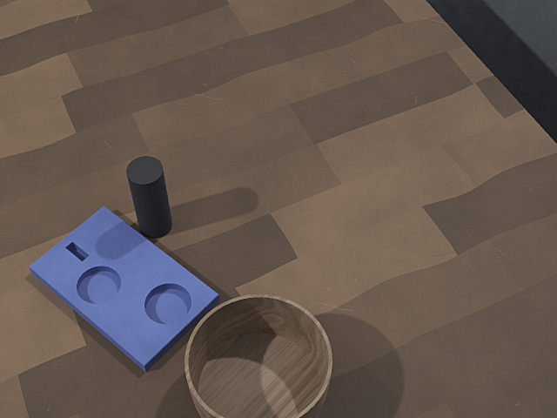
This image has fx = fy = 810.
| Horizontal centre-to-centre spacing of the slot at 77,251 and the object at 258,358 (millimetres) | 161 |
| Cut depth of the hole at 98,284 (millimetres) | 7 |
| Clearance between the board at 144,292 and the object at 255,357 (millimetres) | 22 |
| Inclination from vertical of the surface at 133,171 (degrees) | 90 |
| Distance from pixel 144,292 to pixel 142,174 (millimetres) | 79 |
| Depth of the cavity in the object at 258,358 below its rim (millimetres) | 42 |
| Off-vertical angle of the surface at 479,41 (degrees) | 0 |
